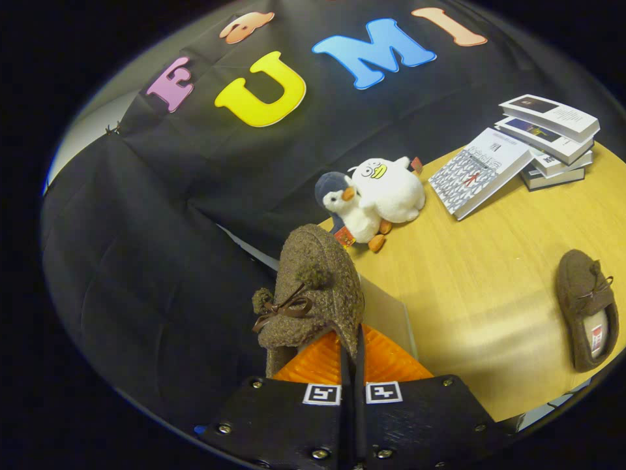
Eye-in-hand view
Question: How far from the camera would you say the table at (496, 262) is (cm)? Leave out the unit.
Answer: 26.5

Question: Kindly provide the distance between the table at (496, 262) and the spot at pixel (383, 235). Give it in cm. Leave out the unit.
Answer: 29.2

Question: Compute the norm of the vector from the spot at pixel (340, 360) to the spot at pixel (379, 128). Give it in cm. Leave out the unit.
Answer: 74.7

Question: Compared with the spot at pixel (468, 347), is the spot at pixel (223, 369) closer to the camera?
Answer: No

